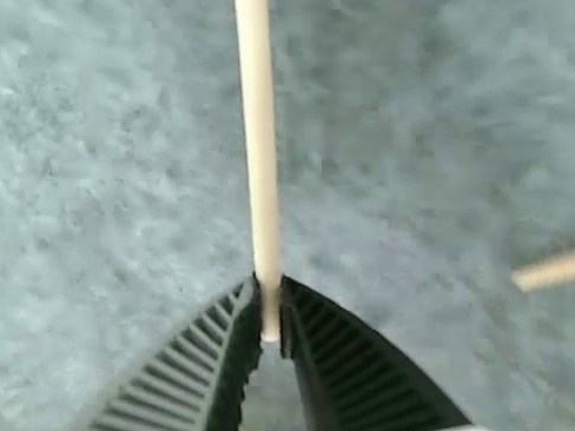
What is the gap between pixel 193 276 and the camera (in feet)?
0.550

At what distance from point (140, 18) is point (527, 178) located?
11.7cm

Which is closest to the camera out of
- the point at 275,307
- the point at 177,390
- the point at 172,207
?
the point at 177,390

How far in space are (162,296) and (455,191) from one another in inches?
3.77

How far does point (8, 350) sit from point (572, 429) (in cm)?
18.2

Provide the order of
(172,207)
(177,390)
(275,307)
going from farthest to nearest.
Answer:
(172,207)
(275,307)
(177,390)

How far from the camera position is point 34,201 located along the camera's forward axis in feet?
0.571

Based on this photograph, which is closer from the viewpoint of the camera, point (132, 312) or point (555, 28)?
point (555, 28)

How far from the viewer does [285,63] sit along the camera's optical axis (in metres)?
0.149

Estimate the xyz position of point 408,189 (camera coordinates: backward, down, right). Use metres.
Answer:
(-0.149, -0.008, 0.034)

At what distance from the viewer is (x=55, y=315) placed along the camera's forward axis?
180mm

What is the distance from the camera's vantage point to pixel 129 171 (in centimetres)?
16.5

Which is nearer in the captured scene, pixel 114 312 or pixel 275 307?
pixel 275 307

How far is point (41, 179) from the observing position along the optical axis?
0.564 feet

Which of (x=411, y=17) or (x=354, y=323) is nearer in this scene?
(x=354, y=323)

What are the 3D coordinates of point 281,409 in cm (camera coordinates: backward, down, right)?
(-17.0, 6.2, -0.2)

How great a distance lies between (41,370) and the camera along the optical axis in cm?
18.6

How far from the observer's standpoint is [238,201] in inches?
6.31

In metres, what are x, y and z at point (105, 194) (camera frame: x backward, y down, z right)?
(-0.169, -0.006, -0.056)

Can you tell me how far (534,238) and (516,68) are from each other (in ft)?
0.152

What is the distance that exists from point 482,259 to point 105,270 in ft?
0.381

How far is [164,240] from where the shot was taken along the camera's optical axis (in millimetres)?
167

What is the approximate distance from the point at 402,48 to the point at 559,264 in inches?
2.87
